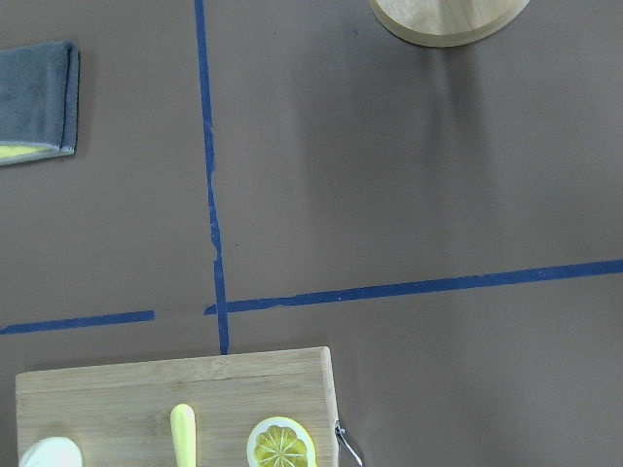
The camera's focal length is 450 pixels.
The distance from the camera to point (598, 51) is 35.8 centimetres.
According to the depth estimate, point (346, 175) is 40.3 centimetres from the camera.
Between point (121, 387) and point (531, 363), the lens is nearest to point (531, 363).
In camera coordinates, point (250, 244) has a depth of 42.2 centimetres.
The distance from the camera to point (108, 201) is 46.8 centimetres.
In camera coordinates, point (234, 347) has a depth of 41.7 centimetres.
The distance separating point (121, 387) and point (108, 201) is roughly 18.7 centimetres.
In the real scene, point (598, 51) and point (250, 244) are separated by 33.2 centimetres, point to point.
